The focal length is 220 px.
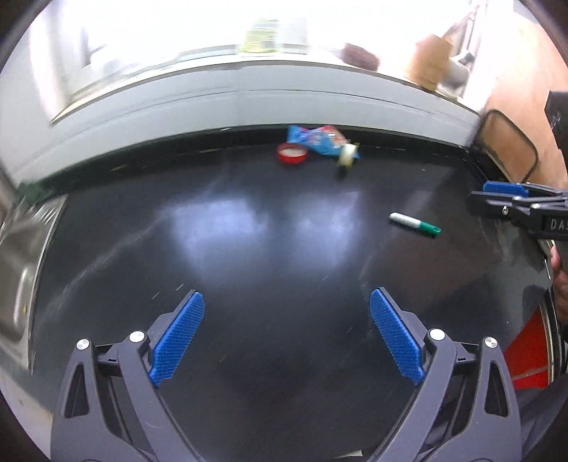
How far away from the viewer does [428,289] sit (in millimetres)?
251

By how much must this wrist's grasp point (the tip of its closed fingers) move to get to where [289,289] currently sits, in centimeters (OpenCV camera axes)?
(0.5, 3.3, 11.5)

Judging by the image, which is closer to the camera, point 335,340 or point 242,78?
point 335,340

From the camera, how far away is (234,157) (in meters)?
0.382

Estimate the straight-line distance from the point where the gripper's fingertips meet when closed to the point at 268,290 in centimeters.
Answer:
11.8

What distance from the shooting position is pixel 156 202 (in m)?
0.309

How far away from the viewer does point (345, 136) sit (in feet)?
1.370

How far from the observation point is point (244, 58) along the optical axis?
28.6cm

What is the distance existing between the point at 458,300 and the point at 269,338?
281 millimetres

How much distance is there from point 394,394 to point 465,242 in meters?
0.300

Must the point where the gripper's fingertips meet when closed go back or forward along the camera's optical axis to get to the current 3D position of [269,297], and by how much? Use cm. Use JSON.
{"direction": "forward", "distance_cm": 10.8}

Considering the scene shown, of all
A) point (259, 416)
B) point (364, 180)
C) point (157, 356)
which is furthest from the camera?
point (364, 180)

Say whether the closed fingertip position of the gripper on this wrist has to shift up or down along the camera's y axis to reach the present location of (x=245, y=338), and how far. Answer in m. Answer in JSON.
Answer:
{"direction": "down", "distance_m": 0.078}

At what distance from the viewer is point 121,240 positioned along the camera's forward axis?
0.862ft

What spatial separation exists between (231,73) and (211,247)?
0.288 meters

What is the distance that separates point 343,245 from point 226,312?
0.172 meters

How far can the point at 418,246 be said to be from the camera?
29.3 centimetres

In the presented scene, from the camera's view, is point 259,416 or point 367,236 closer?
point 259,416

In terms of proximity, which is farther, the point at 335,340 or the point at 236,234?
the point at 236,234

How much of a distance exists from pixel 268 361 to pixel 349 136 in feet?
1.416

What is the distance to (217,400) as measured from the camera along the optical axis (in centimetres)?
16.4

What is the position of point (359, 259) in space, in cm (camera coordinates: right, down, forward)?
(9.9, 3.7, 27.5)

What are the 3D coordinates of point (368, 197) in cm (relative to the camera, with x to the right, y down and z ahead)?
(14.1, -5.7, 34.4)

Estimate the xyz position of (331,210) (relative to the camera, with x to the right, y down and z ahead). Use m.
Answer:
(0.070, -0.031, 0.320)

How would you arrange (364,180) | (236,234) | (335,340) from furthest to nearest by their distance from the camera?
(364,180), (236,234), (335,340)

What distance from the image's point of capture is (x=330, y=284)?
0.252 m

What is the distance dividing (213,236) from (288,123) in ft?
0.875
